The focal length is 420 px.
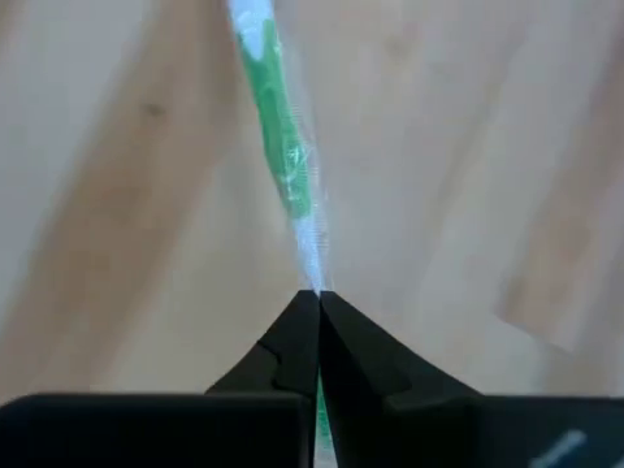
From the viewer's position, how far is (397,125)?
0.557ft

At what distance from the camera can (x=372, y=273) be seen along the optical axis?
17.0 cm

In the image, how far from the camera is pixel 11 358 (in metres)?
0.130

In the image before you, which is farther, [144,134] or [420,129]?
[420,129]

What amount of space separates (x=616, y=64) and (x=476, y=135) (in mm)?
81

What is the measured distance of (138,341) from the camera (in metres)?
0.143

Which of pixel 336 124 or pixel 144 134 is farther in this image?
pixel 336 124

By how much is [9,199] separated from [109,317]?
0.050 meters

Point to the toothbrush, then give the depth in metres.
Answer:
[287, 143], 0.156 metres

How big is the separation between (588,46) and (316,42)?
5.01 inches

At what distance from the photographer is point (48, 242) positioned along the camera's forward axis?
13.2 cm

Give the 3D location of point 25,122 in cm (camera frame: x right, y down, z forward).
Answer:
(-9.2, -3.6, 12.8)

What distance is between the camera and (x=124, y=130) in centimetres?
13.8

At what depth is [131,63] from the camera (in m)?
0.137

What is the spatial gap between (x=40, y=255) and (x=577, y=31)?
23.5 centimetres

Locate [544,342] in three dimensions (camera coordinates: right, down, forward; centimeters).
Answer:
(10.4, 4.9, 19.9)

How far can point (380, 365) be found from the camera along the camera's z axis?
0.222 feet

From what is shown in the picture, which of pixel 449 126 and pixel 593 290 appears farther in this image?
pixel 593 290
